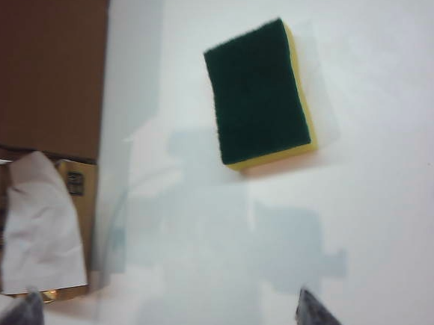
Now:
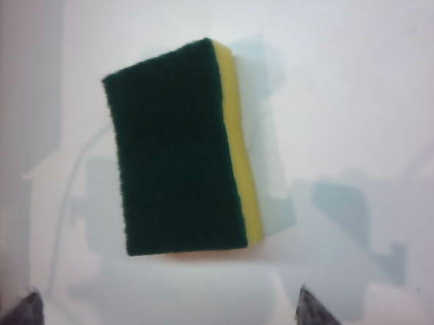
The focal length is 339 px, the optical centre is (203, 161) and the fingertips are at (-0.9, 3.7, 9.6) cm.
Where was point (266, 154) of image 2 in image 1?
[318, 95]
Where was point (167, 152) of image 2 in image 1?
[250, 92]
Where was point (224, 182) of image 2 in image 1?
[292, 103]
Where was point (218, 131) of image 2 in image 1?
[288, 72]
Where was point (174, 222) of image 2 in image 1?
[256, 135]
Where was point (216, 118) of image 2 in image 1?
[286, 65]
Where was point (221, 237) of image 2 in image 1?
[291, 138]
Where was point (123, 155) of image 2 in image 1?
[218, 99]
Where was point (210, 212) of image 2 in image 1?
[283, 124]
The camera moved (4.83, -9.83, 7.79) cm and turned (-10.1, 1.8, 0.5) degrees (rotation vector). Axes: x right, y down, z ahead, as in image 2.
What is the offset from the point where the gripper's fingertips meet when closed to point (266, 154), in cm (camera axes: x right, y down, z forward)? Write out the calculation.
Same point in image 1: (318, 95)
Lens distortion: small
With the camera's turn undone = (318, 95) rotated by (10.1, -1.8, -0.5) degrees = (311, 30)
Shift in y = 30 − 154 = -124 px
Pixels from centre = 30 − 161 = -131 px
Depth = (focal length × move down − pixels from centre × move ahead) ÷ shift = (339 × (-9.83) − (-131) × 7.79) ÷ (-124) = (-3332.37 − (-1020.49)) ÷ (-124) = -2311.88 ÷ (-124) = 18.6 cm
Right of the camera = (x − centre x) × depth ÷ focal length = (266 − 203) × 18.6 ÷ 339 = 3.5 cm
Down from the camera = (y − centre y) × depth ÷ focal length = (154 − 161) × 18.6 ÷ 339 = -0.4 cm
From the fingertips = (right, down, depth) − fingertips = (3.5, -0.4, 18.6) − (-0.9, 3.7, 9.6) = (4.4, -4.1, 9.0) cm
Is that point where the fingertips would close? no
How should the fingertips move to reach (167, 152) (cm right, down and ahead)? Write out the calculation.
Same point in image 1: (250, 92)
Lens distortion: small
With the camera's turn undone = (250, 92) rotated by (10.1, -1.8, -0.5) degrees = (240, 27)
Shift in y = 27 − 152 = -125 px
Pixels from centre = 27 − 161 = -134 px
Depth = (focal length × move down − pixels from centre × move ahead) ÷ shift = (339 × (-9.83) − (-134) × 7.79) ÷ (-125) = (-3332.37 − (-1043.86)) ÷ (-125) = -2288.51 ÷ (-125) = 18.3 cm
Right of the camera = (x − centre x) × depth ÷ focal length = (167 − 203) × 18.3 ÷ 339 = -1.9 cm
Down from the camera = (y − centre y) × depth ÷ focal length = (152 − 161) × 18.3 ÷ 339 = -0.5 cm
From the fingertips = (right, down, depth) − fingertips = (-1.9, -0.5, 18.3) − (-0.9, 3.7, 9.6) = (-1.0, -4.2, 8.7) cm
Is that point where the fingertips would close? no
